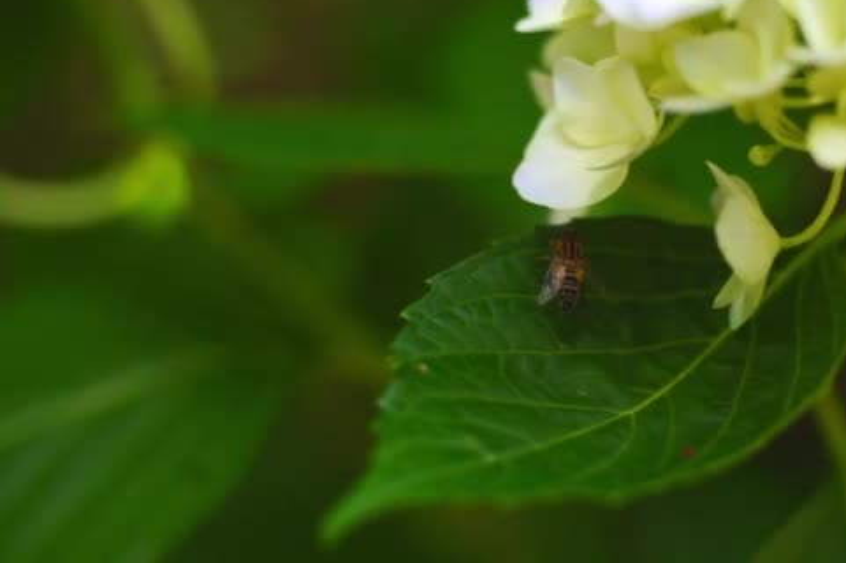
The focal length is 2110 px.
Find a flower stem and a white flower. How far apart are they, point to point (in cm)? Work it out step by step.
Flower stem: at (820, 215), depth ≈ 26.2 cm
White flower: at (741, 245), depth ≈ 25.4 cm
Gap across the image ≈ 1.1 cm
Depth gap = 26.2 - 25.4 = 0.8 cm
Total distance = √(gap across the image² + depth gap²) = √(1.1² + 0.8²) = 1.4 cm
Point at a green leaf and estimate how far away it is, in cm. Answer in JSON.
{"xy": [595, 372], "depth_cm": 26.9}
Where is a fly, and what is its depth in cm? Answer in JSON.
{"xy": [565, 271], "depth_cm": 27.4}
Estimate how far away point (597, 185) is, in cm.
27.2
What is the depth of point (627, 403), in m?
0.264
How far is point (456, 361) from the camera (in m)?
0.264
